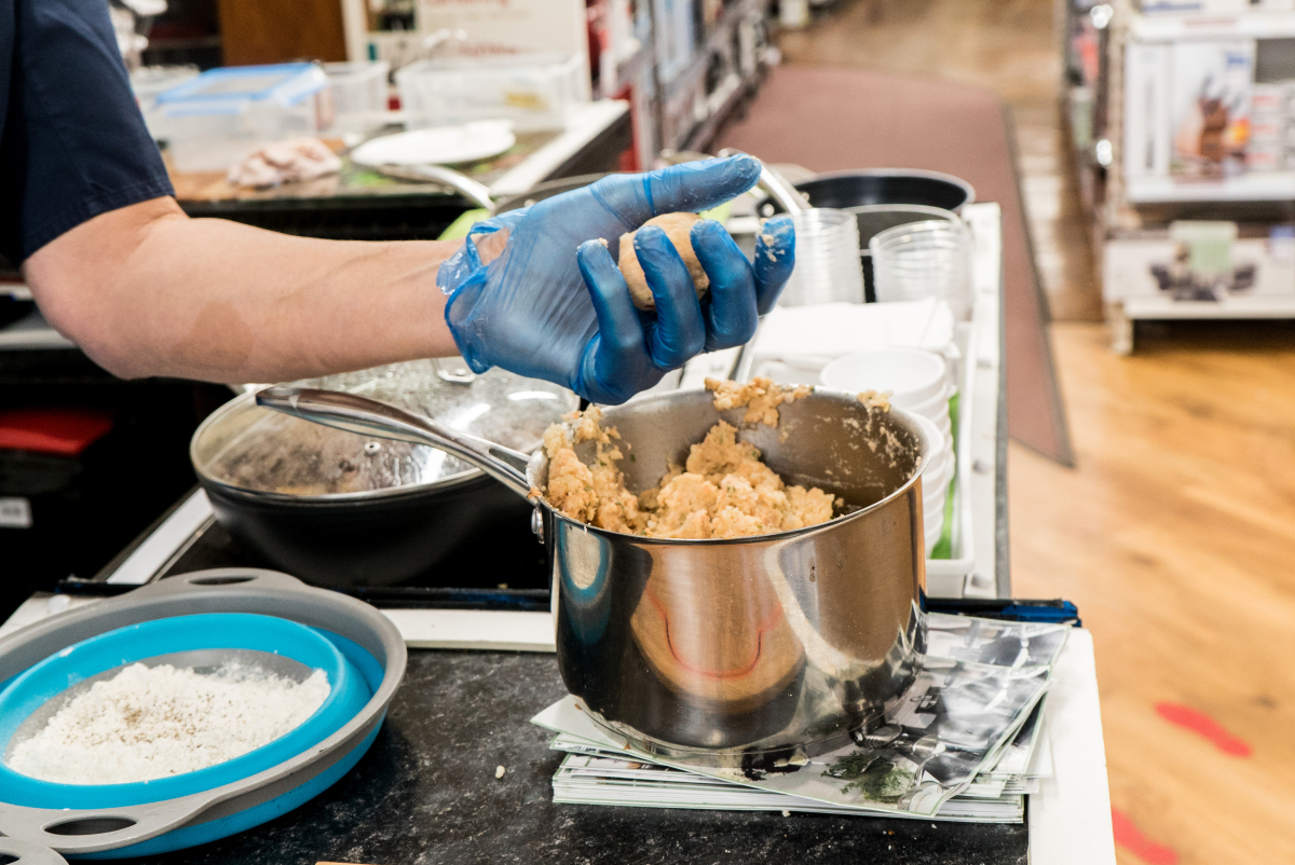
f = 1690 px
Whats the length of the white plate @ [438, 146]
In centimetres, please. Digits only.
20.5

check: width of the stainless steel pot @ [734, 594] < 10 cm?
No

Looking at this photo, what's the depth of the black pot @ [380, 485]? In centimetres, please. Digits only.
100.7

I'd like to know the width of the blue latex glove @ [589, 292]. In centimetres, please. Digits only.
11.3

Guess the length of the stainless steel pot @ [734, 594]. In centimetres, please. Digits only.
33.9

